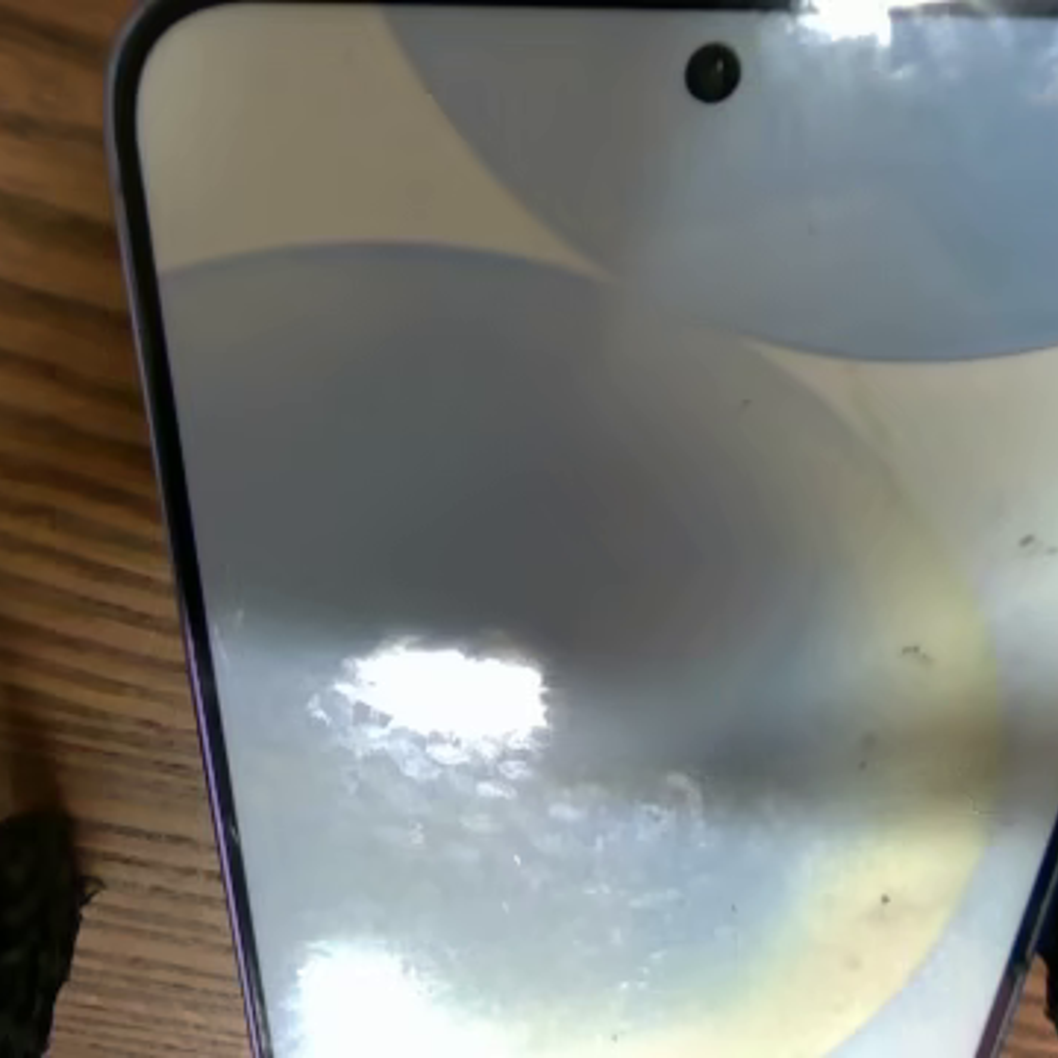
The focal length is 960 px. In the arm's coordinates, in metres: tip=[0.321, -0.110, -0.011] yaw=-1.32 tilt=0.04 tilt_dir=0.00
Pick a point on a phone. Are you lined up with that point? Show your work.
Phone: at (692, 318)
Going straight down, the gripper lands at: (519, 868)
Error right in the picture: about 0.011 m
Error up in the picture: about 0.057 m
Picture right, in the arm's axes = (cos(yaw), sin(yaw)) = (cos(-1.32), sin(-1.32)) = (0.248, -0.969)
Picture up, in the arm's axes = (-sin(yaw), cos(yaw)) = (0.969, 0.248)
Move = error right * picture right + error up * picture up = 0.011 * (0.248, -0.969) + 0.057 * (0.969, 0.248) = (0.058, 0.003) m
Goal = tip + move = (0.321, -0.110) + (0.058, 0.003) = (0.379, -0.107) m
Distance to move = sqrt(0.058^2 + 0.003^2) = 0.058 m
Lined up (within 0.02 m)? 0.058 >= 0.02, so no
